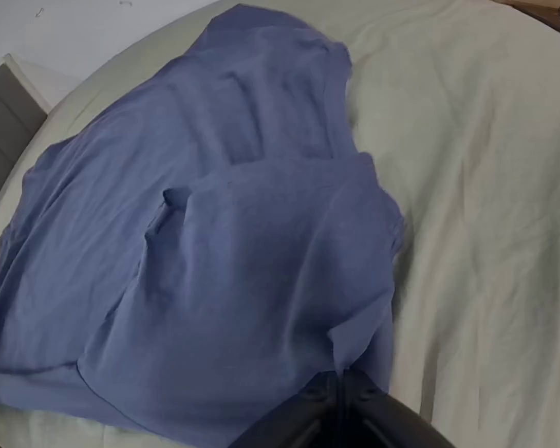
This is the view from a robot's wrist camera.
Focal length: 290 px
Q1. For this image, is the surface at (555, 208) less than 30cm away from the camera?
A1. Yep

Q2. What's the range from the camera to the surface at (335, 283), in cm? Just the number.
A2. 13.0

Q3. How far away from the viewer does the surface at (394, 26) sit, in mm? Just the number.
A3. 297

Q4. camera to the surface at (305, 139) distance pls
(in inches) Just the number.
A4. 8.4

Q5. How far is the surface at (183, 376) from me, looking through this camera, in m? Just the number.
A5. 0.133

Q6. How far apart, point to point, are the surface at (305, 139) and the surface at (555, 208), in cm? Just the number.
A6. 17.9

